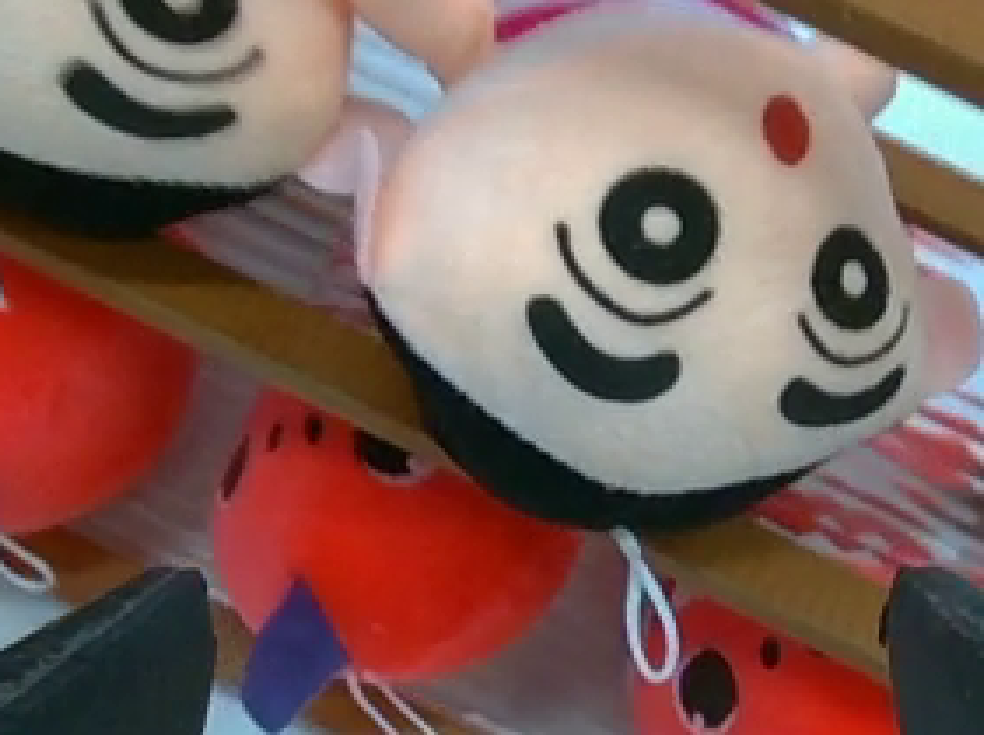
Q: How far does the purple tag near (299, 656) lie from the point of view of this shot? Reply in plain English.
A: In camera coordinates, the purple tag near (299, 656) has a depth of 34.9 centimetres.
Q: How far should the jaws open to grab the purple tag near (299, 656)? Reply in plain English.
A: The estimated width of the purple tag near (299, 656) is 2.9 centimetres.
